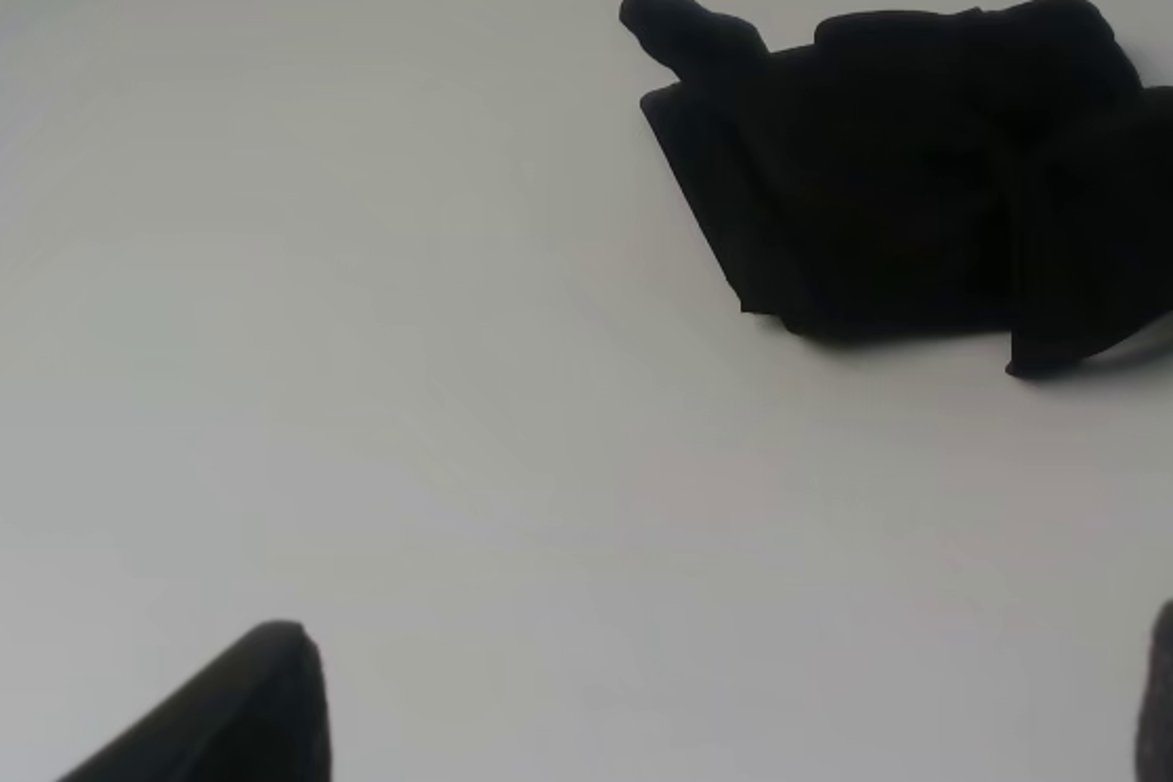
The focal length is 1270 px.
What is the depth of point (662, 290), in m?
0.52
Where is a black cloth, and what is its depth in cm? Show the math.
Location: (974, 170)
Endpoints: (971, 327), (976, 10)
Size in pixels = √((976 − 971)² + (327 − 10)²) = 317 px
Physical size ≈ 13.2 cm
Depth = focal length × physical size / size in pixels = 1270 × 13.2 / 317 = 52.9 cm
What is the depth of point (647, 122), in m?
0.58
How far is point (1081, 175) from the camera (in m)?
0.47
